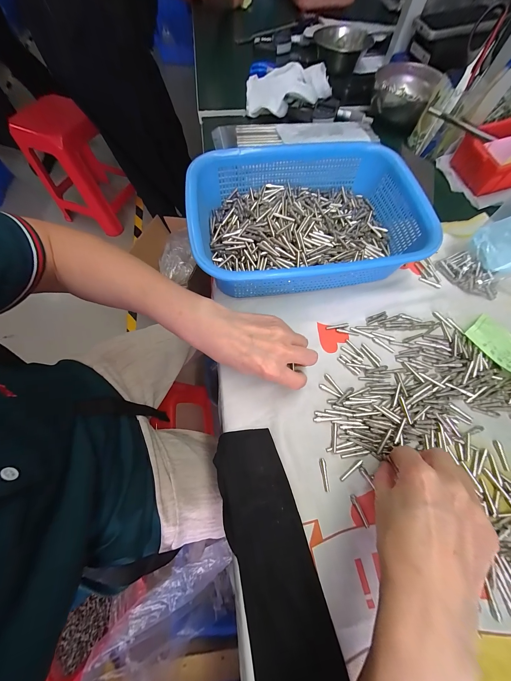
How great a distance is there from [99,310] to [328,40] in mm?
760

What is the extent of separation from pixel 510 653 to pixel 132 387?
54.6 centimetres

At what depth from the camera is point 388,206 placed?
33.4 cm

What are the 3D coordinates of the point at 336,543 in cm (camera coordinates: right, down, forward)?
(7.5, 18.7, 21.6)

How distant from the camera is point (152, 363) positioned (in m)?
0.488

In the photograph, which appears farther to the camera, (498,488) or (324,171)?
(324,171)

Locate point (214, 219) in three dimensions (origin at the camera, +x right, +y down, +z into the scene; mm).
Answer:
(-60, -176, 342)

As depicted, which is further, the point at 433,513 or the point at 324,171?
the point at 324,171

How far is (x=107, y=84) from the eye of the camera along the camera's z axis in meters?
0.672

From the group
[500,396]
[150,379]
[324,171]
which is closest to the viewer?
[500,396]

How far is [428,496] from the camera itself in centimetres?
16.3

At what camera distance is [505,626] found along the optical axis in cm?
19.8

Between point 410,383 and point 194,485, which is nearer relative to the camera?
point 410,383

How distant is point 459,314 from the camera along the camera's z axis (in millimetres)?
312

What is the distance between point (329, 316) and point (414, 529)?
8.47 inches

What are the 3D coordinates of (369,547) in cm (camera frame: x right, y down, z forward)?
(10.5, 19.0, 21.5)

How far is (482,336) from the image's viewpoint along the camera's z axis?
0.287 metres

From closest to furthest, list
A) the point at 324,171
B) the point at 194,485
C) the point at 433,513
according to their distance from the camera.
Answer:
the point at 433,513, the point at 324,171, the point at 194,485

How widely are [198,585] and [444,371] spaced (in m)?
0.726

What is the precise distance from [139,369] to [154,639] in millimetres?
708

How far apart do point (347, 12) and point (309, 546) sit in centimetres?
124.9

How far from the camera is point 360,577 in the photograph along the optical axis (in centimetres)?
20.5

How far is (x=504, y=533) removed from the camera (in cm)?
21.9
